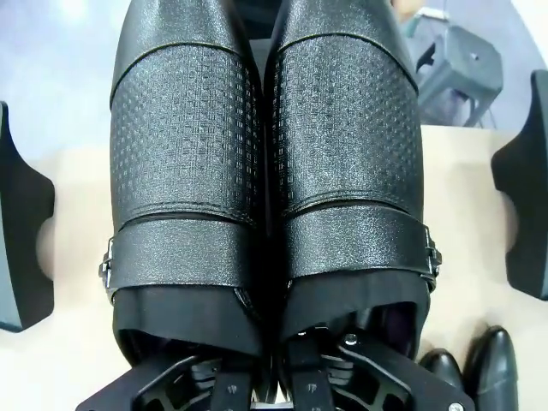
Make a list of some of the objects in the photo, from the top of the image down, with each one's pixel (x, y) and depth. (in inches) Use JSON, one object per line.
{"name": "gray plastic stool", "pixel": [462, 62], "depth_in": 34.8}
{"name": "black plastic part", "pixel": [520, 169], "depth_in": 10.6}
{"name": "black plastic part", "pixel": [26, 196], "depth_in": 10.6}

